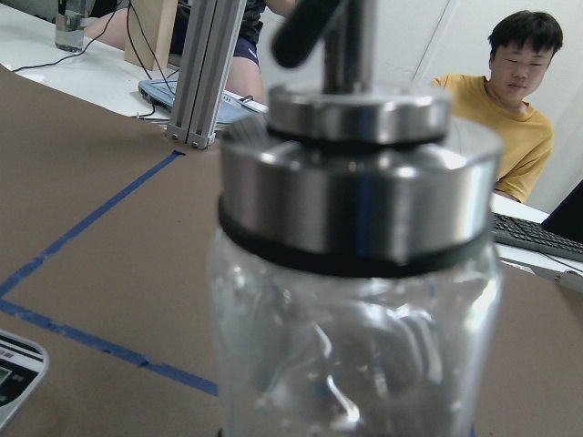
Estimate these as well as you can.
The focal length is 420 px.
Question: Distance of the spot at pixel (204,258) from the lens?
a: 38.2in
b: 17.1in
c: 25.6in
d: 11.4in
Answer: b

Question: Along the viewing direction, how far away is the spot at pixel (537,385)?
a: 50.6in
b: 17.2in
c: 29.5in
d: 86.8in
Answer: b

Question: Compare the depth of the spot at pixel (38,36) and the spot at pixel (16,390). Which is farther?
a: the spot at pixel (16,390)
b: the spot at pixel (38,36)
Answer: b

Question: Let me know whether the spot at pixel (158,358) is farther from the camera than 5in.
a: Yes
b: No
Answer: a

